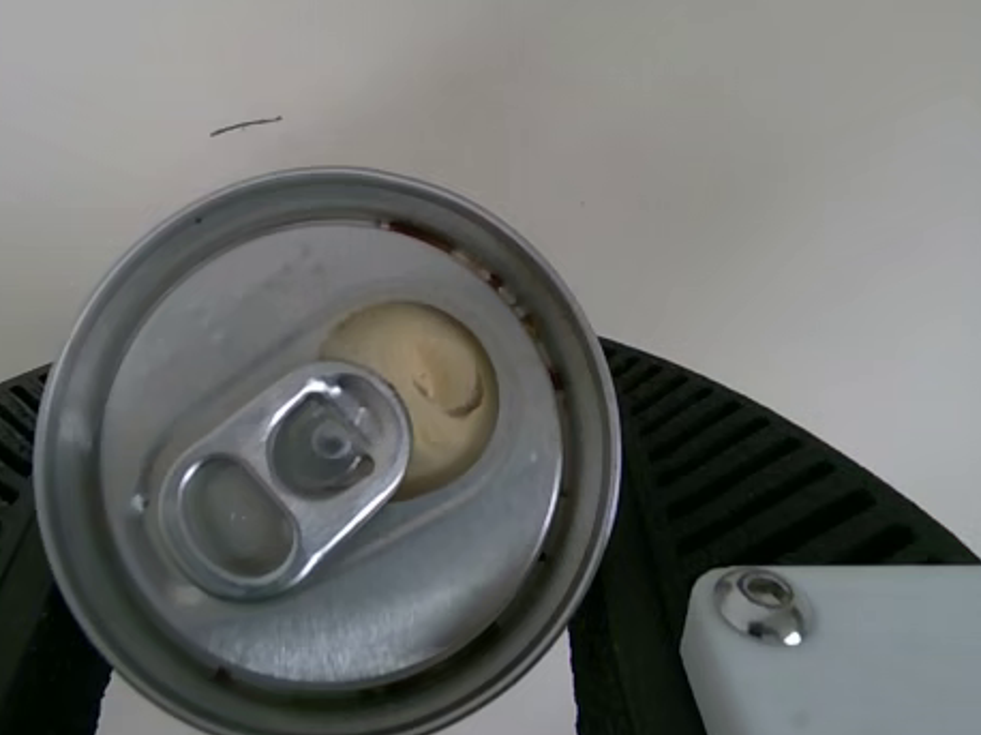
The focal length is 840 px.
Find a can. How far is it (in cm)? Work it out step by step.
Location: (320, 562)
Edges: (196, 725), (459, 198)
Apparent span = sqrt((459 - 196)^2 + (725 - 198)^2) = 589 px
Actual span: about 6.0 cm
Depth = focal length * actual span / apparent span = 840 * 6.0 / 589 = 8.6 cm
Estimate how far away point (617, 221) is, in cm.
26.3
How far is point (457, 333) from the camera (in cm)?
9.2
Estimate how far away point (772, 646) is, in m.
0.066
